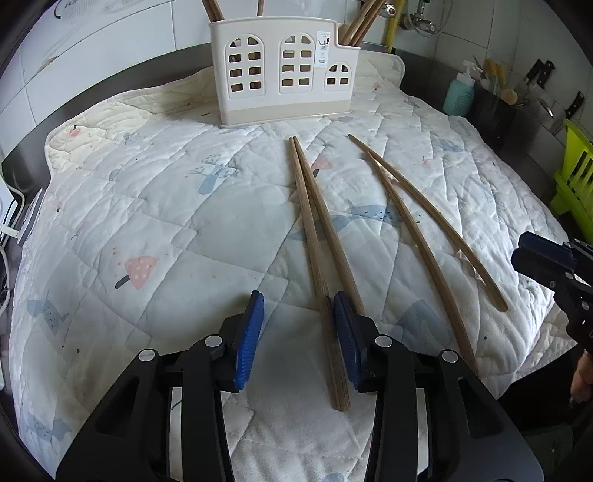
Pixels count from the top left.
> Do you have the closely paired brown wooden chopsticks in sight?
yes
> What's the range from the camera to the surface at (457, 250)? Use a full sentence.
Along the camera's viewing axis, the surface at (457, 250) is 150 millimeters out.
> The surface at (454, 107) vs the surface at (444, 308): is the first one farther from the camera?
yes
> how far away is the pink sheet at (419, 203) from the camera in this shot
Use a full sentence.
This photo doesn't show any pink sheet.
> Where in the image do you see a quilted white mat, and how far from the camera (in millimeters)?
(148, 208), 165 millimeters
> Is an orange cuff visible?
no
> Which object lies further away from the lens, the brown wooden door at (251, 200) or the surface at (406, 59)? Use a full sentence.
No brown wooden door in view, so I can't say.
